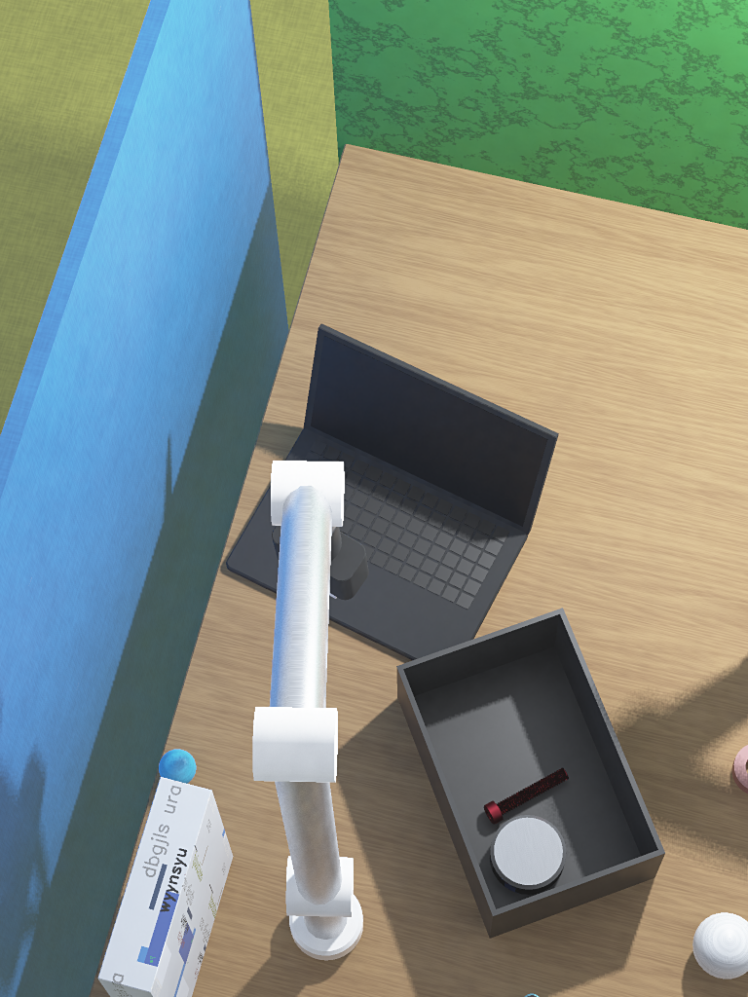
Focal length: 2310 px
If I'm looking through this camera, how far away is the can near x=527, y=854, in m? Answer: 2.59
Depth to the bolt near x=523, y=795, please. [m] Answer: 2.63
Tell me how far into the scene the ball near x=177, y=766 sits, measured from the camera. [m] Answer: 2.63
